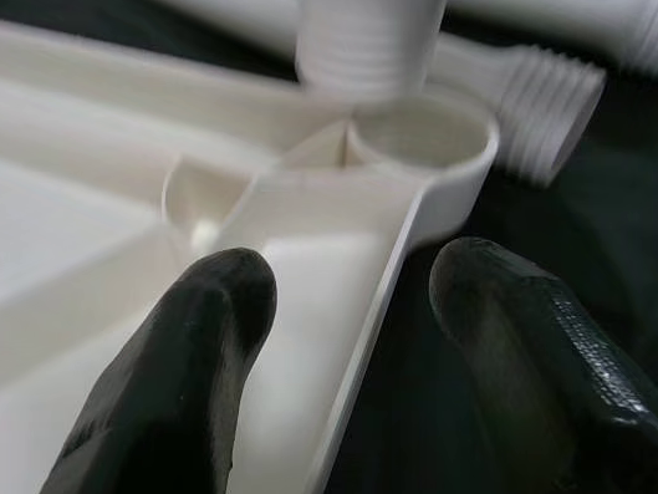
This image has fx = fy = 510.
What's the distance to pixel (560, 325) from the camera position in inches?
=> 2.7 inches
Range to pixel (269, 315) in inches?
=> 3.8 inches
what is distance of pixel (488, 427) to the camera
Give it in inches.
=> 3.1 inches
At what distance from the camera does pixel (263, 139) appear in inches?
=> 7.8 inches
Between pixel (215, 309) and pixel (176, 137), which is nearer the lens?
=> Pixel (215, 309)
depth of pixel (219, 309)
Give it in inches.
=> 2.9 inches
Measure the straight-line distance from pixel (263, 139) to pixel (269, 315). Give it in inches.
=> 4.6 inches
